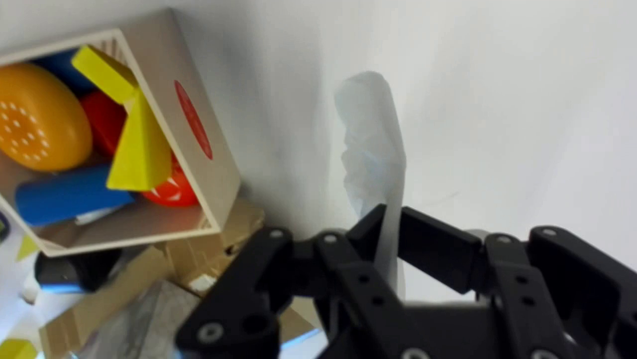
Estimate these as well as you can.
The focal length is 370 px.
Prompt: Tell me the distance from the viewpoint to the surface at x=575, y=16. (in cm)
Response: 21.0 cm.

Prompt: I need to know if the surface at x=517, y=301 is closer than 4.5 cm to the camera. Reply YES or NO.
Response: NO

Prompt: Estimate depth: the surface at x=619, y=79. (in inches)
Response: 9.0 in, roughly.

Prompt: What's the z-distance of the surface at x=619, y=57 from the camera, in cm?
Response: That's 22.1 cm.

